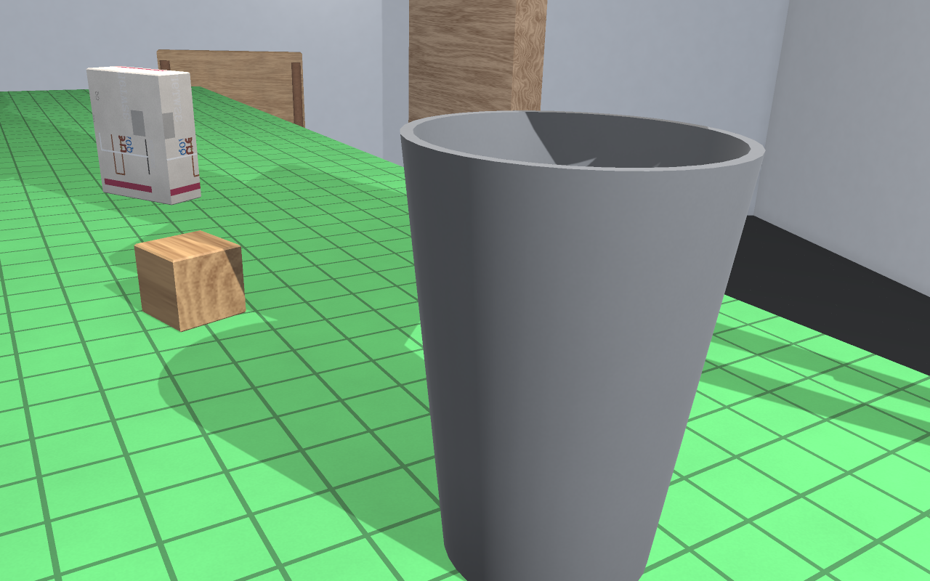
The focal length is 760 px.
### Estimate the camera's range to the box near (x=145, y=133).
around 53.3 centimetres

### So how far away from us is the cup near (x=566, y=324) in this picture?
around 15.4 centimetres

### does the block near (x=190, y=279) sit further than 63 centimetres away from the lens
no

